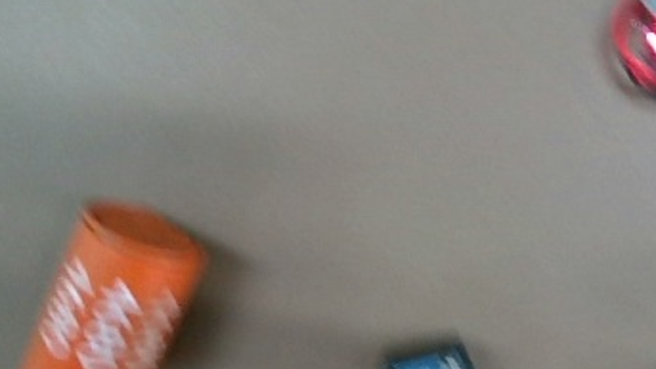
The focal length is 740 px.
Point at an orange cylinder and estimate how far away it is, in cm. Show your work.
Position in the image: (129, 272)
Edges: (48, 297), (166, 347)
Apparent size = sqrt((166 - 48)**2 + (347 - 297)**2) = 128 px
Physical size ~ 4.5 cm
Distance = focal length * physical size / apparent size = 740 * 4.5 / 128 = 26.0 cm
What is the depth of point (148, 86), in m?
0.29
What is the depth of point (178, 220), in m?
0.30
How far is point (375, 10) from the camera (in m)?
0.28
